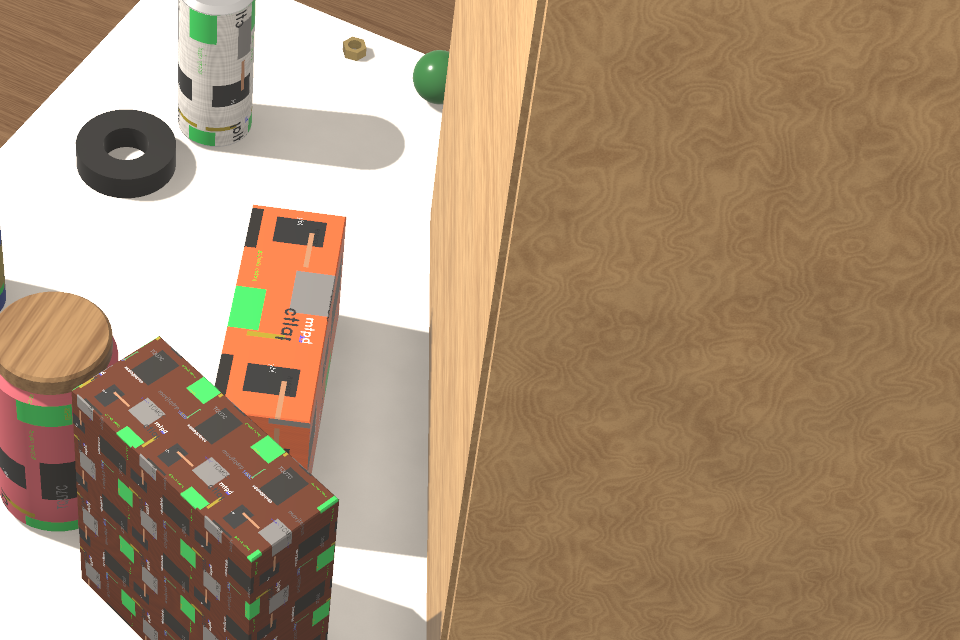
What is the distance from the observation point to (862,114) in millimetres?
986

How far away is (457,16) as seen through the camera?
147.5 cm

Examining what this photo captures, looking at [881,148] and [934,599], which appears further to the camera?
[934,599]

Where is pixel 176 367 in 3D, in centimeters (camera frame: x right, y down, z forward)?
(-17.0, 2.7, 130.8)

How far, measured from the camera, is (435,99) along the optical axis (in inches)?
67.51

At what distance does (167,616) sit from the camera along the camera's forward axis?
1.354 m

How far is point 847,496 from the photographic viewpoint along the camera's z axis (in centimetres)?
118.8

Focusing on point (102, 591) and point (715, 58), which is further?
point (102, 591)

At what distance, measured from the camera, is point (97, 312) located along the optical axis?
1.374 m

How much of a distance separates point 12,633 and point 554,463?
409 millimetres

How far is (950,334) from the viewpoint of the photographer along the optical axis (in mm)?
1093

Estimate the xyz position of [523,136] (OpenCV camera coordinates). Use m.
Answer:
(0.019, -0.079, 1.004)

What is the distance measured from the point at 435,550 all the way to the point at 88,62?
54.1 cm

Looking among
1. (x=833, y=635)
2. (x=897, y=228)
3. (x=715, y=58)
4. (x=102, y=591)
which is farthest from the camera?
(x=102, y=591)

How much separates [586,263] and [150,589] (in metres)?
0.423

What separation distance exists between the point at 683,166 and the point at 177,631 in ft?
1.640

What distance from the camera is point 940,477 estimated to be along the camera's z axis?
1.176m

